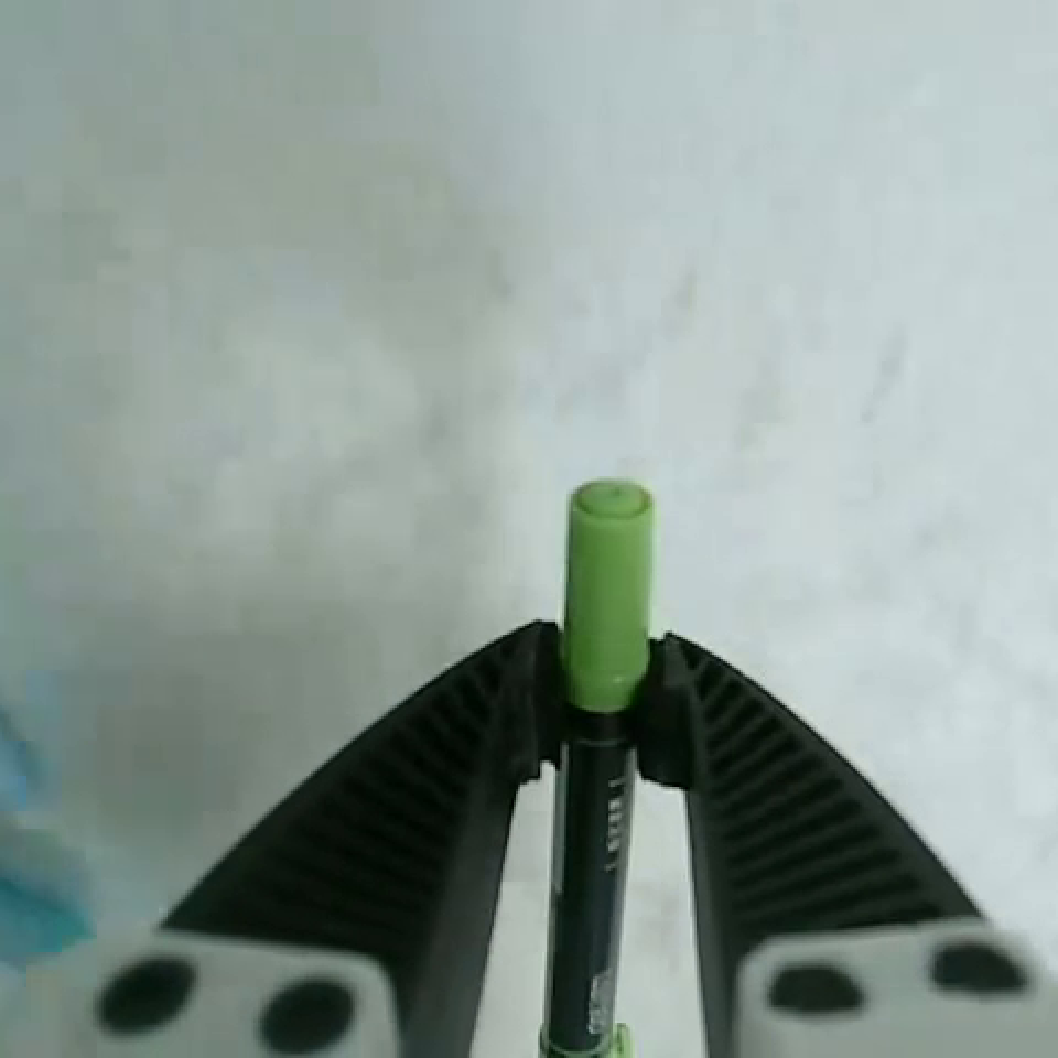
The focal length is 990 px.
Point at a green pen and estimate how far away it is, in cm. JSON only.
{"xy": [605, 565], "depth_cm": 13.1}
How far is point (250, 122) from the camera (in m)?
0.19
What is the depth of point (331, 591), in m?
0.22
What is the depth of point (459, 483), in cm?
21.2
